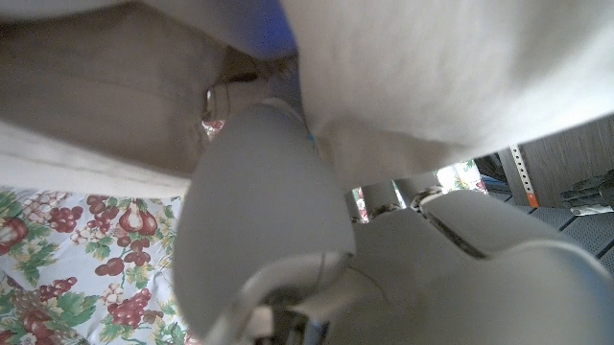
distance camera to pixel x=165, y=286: 22.8 inches.
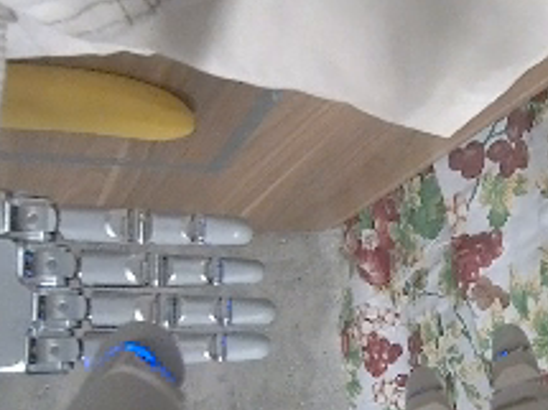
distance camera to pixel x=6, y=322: 12.8 inches.
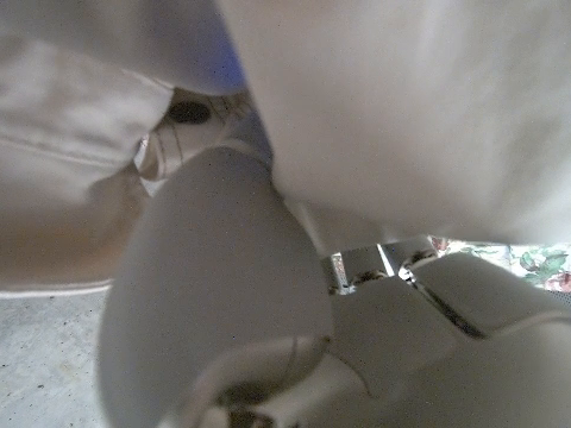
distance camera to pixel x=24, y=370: 22.9 inches.
